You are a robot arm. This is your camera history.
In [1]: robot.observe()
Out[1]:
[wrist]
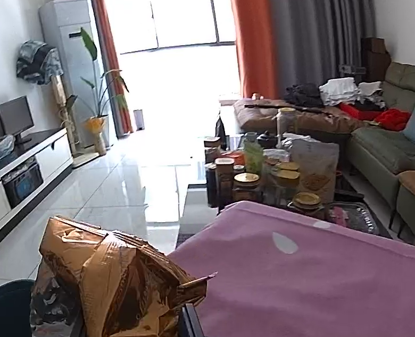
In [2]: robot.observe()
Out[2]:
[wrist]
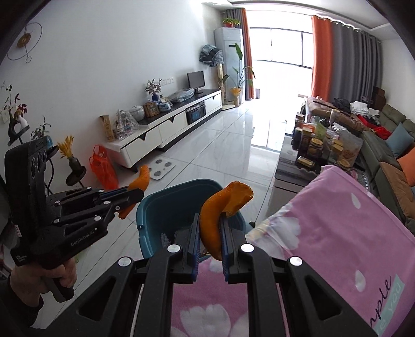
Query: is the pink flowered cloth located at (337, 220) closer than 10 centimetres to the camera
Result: nope
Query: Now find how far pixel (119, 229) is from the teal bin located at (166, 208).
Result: 94.3 centimetres
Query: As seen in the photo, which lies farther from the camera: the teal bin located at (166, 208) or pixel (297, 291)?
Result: the teal bin located at (166, 208)
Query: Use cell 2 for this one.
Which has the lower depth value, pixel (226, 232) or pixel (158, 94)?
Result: pixel (226, 232)
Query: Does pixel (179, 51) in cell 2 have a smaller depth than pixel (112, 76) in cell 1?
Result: yep
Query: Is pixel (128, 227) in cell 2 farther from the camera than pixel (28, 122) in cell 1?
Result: nope
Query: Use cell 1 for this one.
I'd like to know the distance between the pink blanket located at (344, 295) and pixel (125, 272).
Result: 24.3 centimetres
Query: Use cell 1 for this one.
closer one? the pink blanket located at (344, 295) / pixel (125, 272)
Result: pixel (125, 272)
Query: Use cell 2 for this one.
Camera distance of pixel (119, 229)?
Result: 105.6 centimetres
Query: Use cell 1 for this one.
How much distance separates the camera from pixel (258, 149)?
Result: 116.2 centimetres
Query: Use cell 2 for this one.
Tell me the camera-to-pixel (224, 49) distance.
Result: 231.4 centimetres
